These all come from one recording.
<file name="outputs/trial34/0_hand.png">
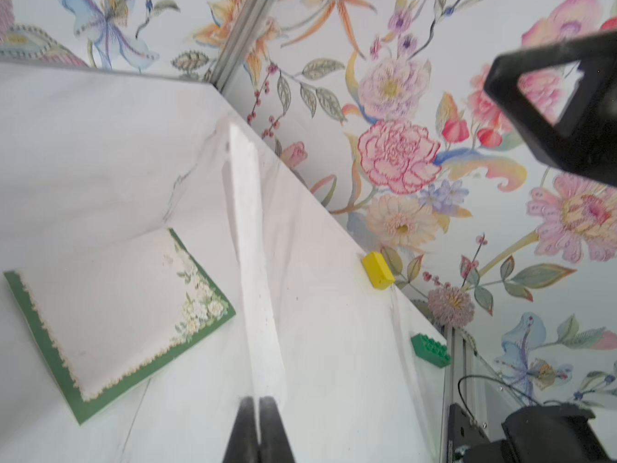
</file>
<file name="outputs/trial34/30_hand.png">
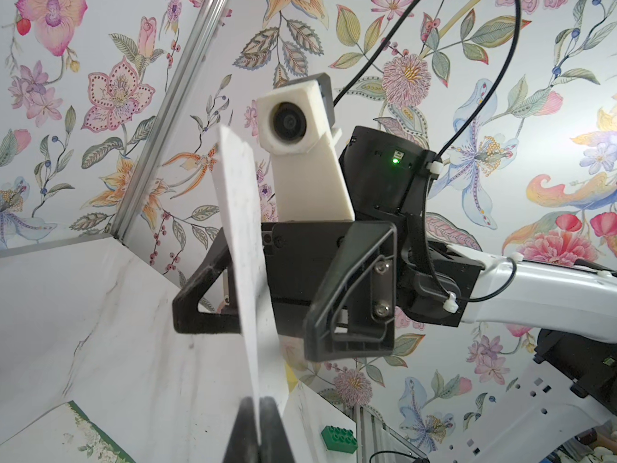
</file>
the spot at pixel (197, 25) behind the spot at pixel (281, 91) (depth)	54 cm
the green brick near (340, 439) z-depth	58 cm
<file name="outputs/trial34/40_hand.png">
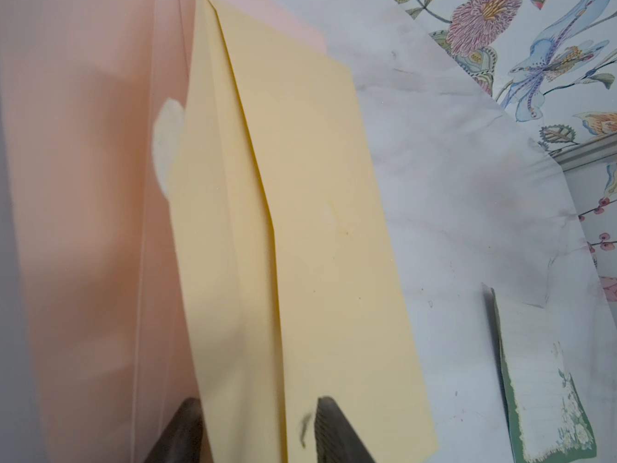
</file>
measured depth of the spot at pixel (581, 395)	38 cm
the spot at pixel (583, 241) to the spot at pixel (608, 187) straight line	16 cm
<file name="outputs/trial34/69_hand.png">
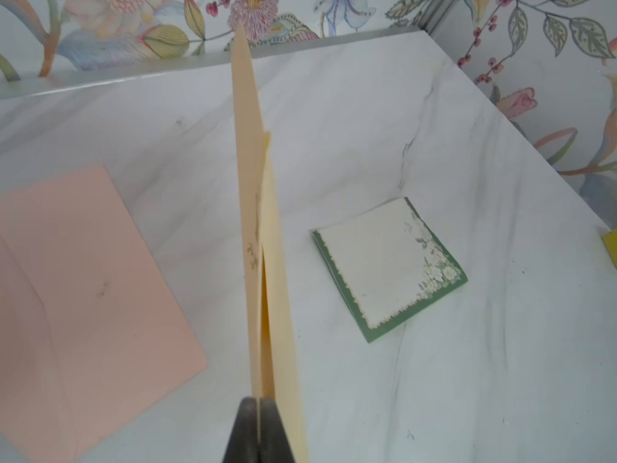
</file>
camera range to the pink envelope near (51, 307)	22 cm
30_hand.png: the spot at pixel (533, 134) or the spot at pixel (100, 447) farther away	The spot at pixel (533, 134)
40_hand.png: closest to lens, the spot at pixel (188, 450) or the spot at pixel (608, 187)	The spot at pixel (188, 450)
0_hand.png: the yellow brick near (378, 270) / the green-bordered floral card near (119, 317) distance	45 cm
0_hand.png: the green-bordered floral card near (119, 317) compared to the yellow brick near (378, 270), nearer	The green-bordered floral card
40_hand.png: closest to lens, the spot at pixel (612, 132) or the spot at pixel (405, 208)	The spot at pixel (405, 208)
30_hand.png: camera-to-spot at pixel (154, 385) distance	45 cm
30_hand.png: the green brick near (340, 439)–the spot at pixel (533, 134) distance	64 cm
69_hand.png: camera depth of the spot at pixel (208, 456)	23 cm
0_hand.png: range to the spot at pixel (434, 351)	54 cm
